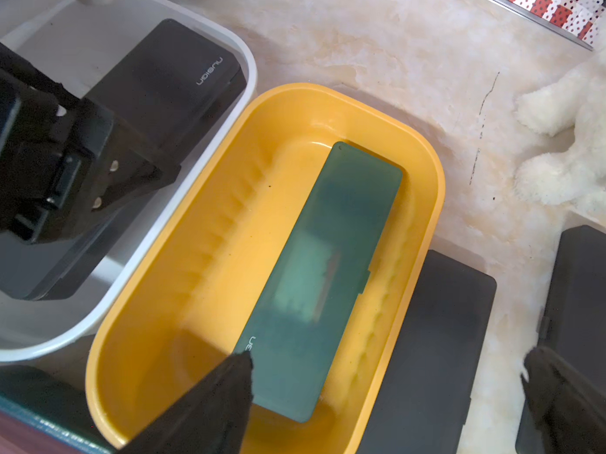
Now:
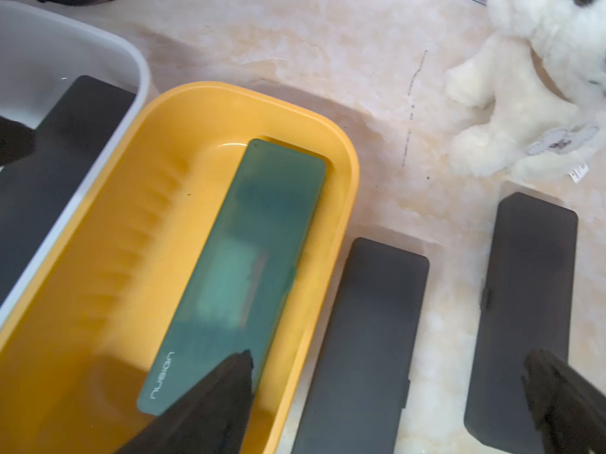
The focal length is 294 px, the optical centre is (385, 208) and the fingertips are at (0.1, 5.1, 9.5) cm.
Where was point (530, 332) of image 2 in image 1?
[591, 368]
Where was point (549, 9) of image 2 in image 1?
out of view
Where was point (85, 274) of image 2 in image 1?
[183, 251]
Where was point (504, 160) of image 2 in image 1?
[577, 192]
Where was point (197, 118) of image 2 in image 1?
[289, 115]
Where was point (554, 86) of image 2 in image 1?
out of view
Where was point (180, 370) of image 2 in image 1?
[260, 355]
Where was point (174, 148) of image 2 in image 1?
[265, 141]
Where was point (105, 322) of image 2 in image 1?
[188, 298]
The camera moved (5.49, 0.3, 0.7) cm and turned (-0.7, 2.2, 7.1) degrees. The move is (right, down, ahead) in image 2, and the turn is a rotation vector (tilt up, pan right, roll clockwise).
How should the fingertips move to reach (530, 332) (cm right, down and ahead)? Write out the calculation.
Match in image 1: (591, 368)
Lens distortion: small
Corrected for the turn = (591, 368) rotated by (0.7, -2.2, -7.1) degrees = (591, 334)
Shift in x = 591 - 530 = 61 px
Pixels from centre = 591 - 385 = 206 px
Depth = (focal length × move right - pixels from centre × move ahead) / shift = (294 × 5.49 - 206 × 0.7) / 61 = (1614.06 - 144.2) / 61 = 1469.86 / 61 = 24.1 cm
Right of the camera ≈ 11.9 cm
Down from the camera ≈ 9.5 cm
Offset = (right, down, depth) - fingertips = (11.9, 9.5, 24.1) - (0.1, 5.1, 9.5) = (11.8, 4.4, 14.6) cm
Between the fingers? no
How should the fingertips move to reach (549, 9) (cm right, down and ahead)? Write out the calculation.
Match in image 1: out of view, so can't triangulate
Depth ≈ 16.8 cm
Right of the camera ≈ 9.3 cm
Down from the camera ≈ -10.6 cm
Offset = (right, down, depth) - fingertips = (9.3, -10.6, 16.8) - (0.1, 5.1, 9.5) = (9.2, -15.7, 7.3) cm
Between the fingers? no
